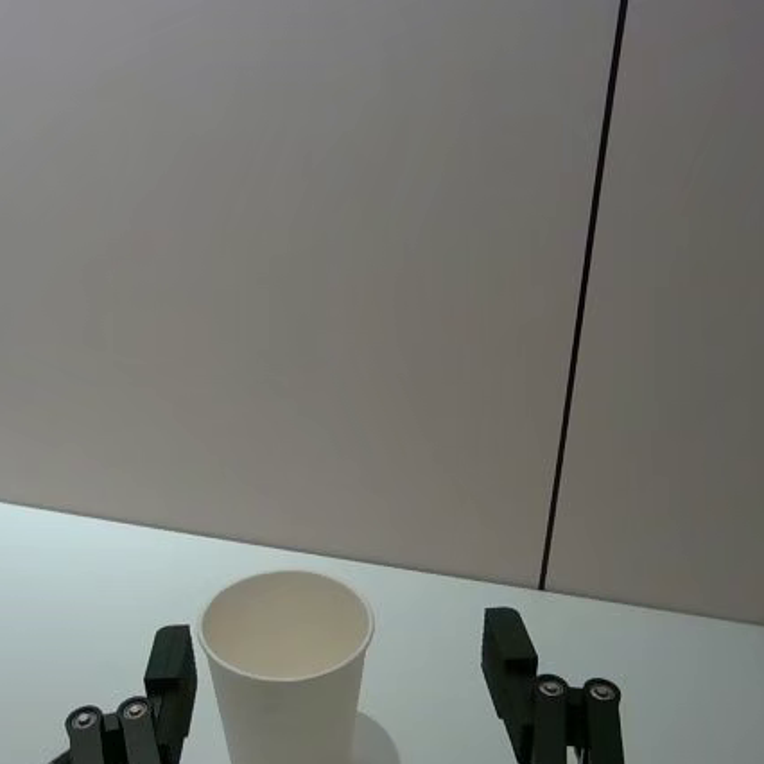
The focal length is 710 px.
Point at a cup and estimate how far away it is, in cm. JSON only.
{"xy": [284, 635], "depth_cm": 40.2}
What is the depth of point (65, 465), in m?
0.660
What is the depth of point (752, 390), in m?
0.461
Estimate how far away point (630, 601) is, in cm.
54.8
